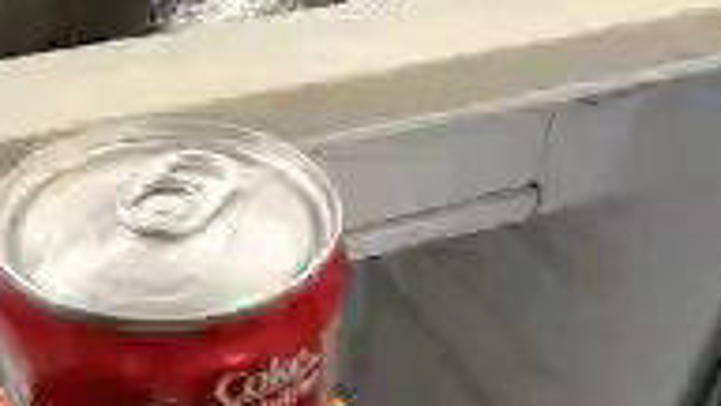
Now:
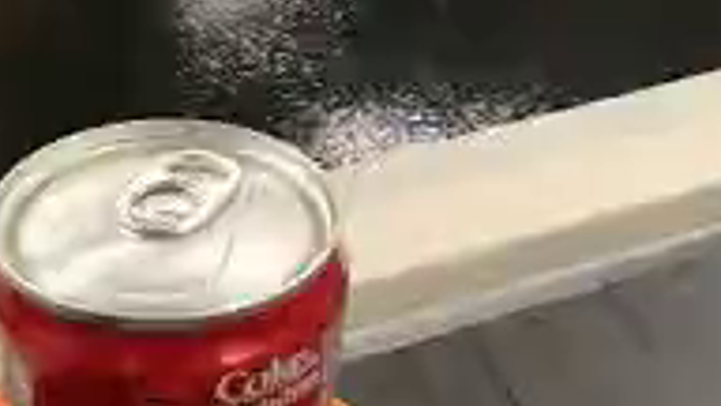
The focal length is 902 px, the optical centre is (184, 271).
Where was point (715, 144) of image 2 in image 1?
[614, 5]
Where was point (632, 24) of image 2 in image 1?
out of view
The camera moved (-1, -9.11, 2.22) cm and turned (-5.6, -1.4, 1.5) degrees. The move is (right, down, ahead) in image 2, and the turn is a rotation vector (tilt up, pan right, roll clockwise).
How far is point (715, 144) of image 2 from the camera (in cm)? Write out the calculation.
In image 1: (614, 5)
Lens distortion: small
Without the rotation = (614, 5) rotated by (5.6, 1.4, -1.5) degrees = (649, -110)
Parallax in y = -110 - 144 = -254 px
Pixels from centre = -110 - 271 = -381 px
Depth = (focal length · move down - pixels from centre · move ahead) / parallax = (902 · (-9.11) - (-381) · 2.22) / (-254) = (-8217.22 - (-845.82)) / (-254) = -7371.4 / (-254) = 29.0 cm
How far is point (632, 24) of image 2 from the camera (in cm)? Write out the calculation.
In image 1: out of view, so can't triangulate
Depth ≈ 34.3 cm
